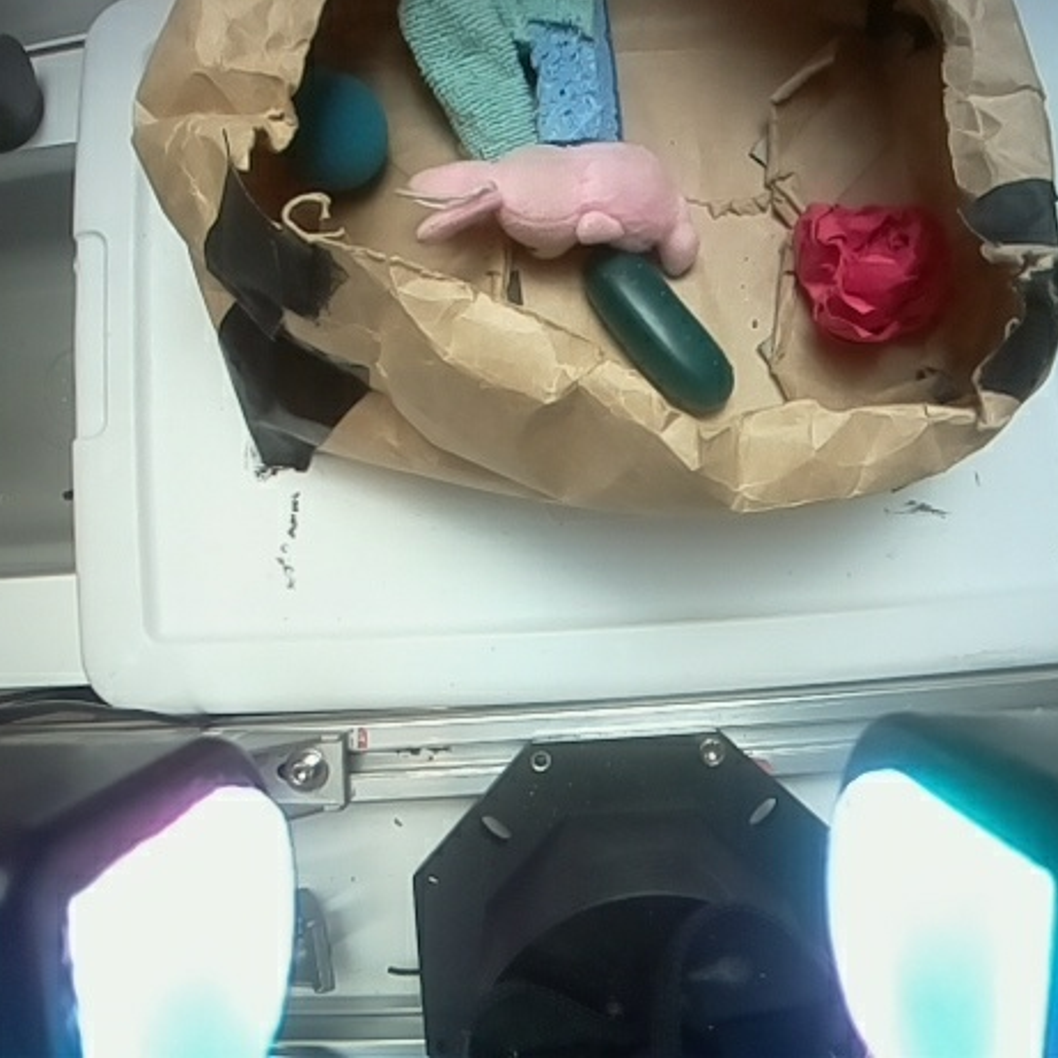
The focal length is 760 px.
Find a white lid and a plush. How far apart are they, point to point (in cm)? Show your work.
White lid: at (595, 613), depth ~ 28.4 cm
Plush: at (565, 198), depth ~ 25.5 cm
Difference across the image ~ 14.5 cm
Depth difference = 28.4 - 25.5 = 2.9 cm
Total distance = sqrt(difference across the image**2 + depth difference**2) = sqrt(14.5**2 + 2.9**2) = 14.8 cm
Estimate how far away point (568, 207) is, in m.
0.26
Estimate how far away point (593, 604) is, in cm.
28.5
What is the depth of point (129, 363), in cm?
29.5
